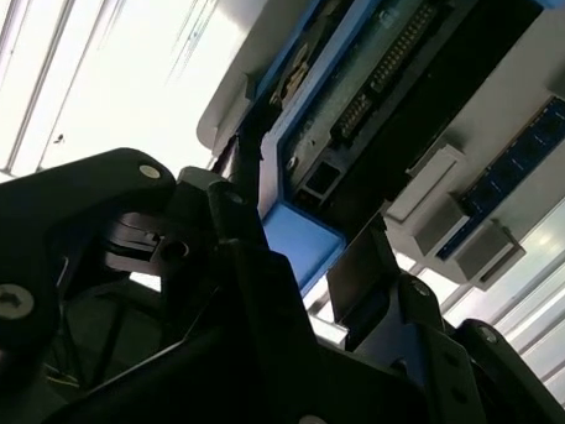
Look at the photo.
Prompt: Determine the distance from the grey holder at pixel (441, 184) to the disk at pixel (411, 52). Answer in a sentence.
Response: The straight-line distance between the grey holder at pixel (441, 184) and the disk at pixel (411, 52) is 185mm.

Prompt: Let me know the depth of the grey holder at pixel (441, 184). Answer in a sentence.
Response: The estimated depth of the grey holder at pixel (441, 184) from the camera is 285mm.

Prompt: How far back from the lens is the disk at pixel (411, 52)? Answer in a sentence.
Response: The camera sees the disk at pixel (411, 52) at a depth of 112mm.

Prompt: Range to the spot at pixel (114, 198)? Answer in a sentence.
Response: The spot at pixel (114, 198) has a depth from the camera of 91mm.

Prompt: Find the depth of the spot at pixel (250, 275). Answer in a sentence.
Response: The camera's distance to the spot at pixel (250, 275) comes out to 85mm.

